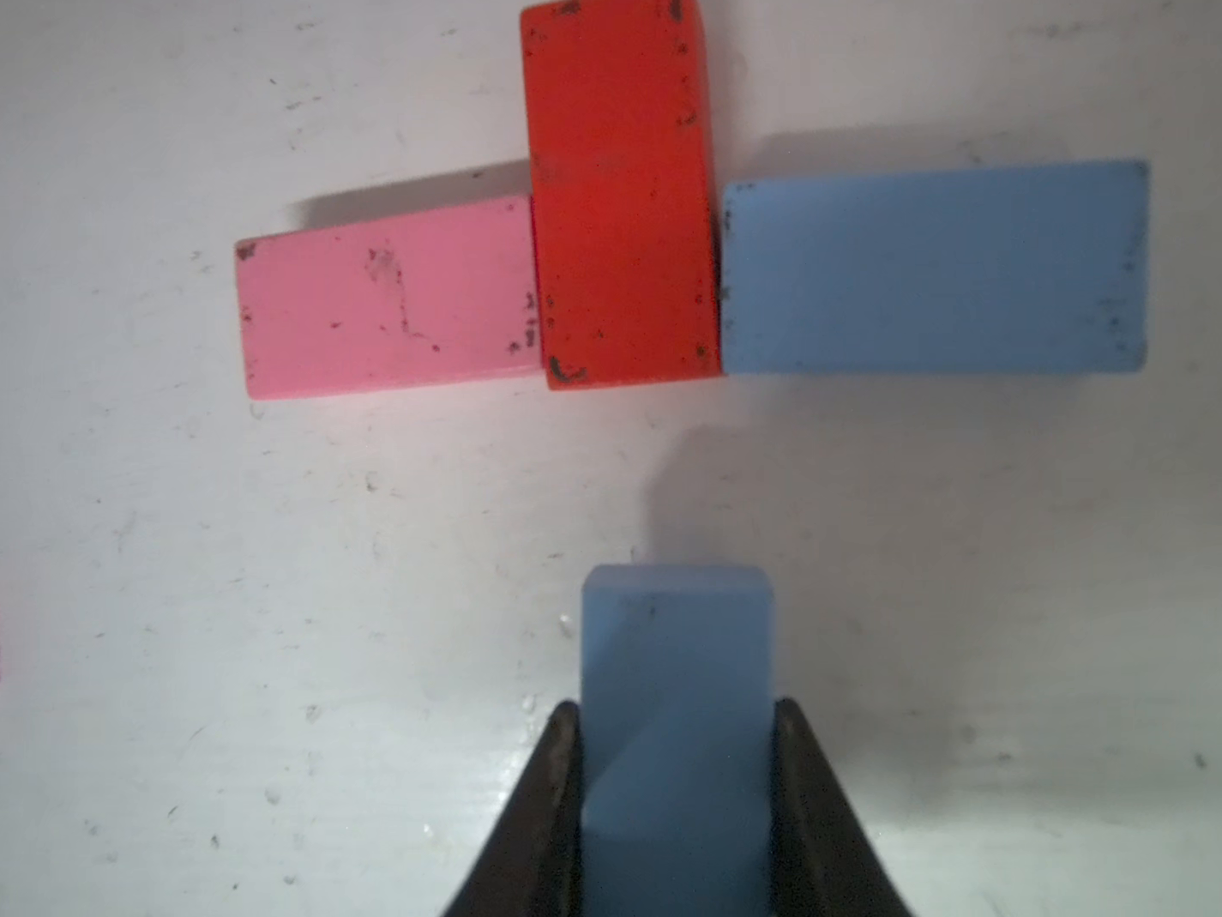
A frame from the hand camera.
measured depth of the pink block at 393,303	10.2 cm
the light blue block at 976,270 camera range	8.5 cm
